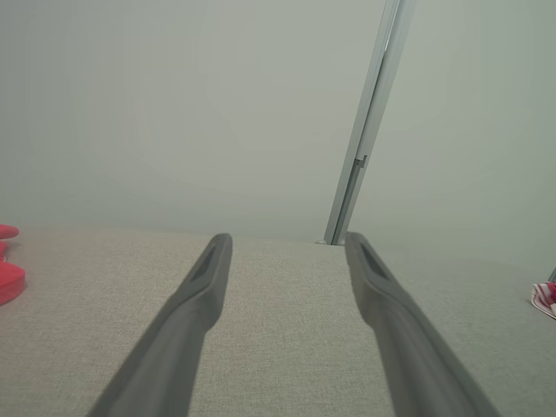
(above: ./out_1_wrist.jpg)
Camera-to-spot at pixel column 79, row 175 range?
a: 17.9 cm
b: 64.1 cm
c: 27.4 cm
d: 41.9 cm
b

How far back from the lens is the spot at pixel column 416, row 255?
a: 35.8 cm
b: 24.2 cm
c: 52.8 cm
c

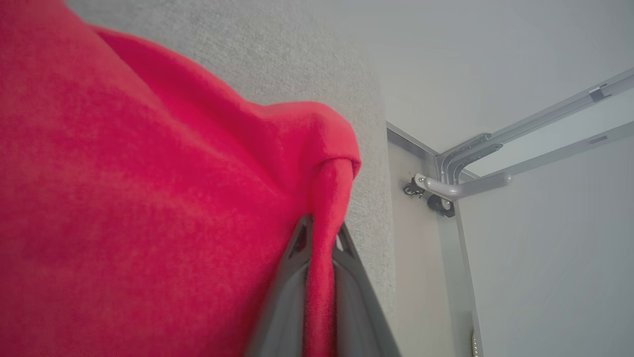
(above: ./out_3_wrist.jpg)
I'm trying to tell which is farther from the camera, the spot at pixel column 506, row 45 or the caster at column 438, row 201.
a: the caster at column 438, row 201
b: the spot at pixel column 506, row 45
a

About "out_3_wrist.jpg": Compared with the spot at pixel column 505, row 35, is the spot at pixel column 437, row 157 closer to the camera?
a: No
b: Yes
a

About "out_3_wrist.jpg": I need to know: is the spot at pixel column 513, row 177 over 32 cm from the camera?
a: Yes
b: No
a

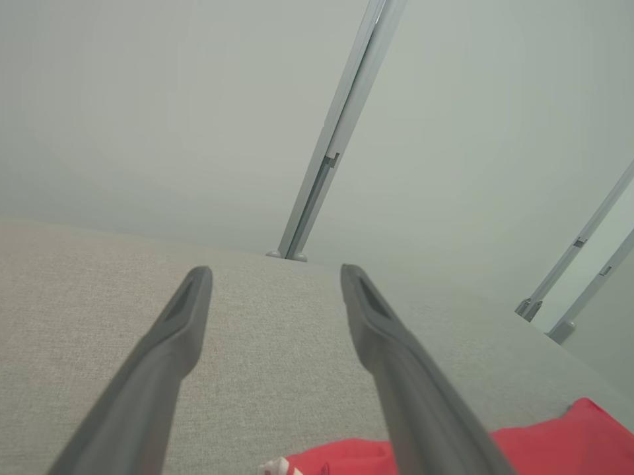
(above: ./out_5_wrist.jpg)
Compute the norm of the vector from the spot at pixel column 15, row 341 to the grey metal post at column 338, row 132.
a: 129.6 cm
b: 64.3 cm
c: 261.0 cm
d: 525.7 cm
b

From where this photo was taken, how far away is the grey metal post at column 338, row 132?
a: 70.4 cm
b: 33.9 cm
a

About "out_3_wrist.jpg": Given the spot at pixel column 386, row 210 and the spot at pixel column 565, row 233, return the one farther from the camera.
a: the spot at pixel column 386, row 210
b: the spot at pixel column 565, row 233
b

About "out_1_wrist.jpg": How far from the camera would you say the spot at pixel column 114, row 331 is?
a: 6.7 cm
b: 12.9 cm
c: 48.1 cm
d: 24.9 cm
d

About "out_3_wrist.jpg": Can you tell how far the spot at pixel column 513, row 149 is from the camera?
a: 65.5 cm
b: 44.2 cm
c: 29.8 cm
a

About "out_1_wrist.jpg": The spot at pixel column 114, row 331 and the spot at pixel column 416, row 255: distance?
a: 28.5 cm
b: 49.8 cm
b

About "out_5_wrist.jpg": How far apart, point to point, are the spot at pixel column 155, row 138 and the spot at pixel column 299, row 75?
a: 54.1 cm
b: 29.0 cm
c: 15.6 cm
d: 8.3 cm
b

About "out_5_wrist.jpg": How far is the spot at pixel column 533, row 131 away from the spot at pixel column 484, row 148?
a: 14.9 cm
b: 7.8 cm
a

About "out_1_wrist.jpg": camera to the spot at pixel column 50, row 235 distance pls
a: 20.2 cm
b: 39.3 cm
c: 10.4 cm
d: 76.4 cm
b

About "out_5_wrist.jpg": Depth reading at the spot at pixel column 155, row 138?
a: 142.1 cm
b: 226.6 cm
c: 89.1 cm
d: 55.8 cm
d

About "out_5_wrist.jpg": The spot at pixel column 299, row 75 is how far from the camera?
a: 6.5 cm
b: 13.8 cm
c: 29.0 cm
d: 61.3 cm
d

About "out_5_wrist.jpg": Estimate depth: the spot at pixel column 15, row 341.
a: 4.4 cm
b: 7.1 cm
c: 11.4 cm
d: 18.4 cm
d

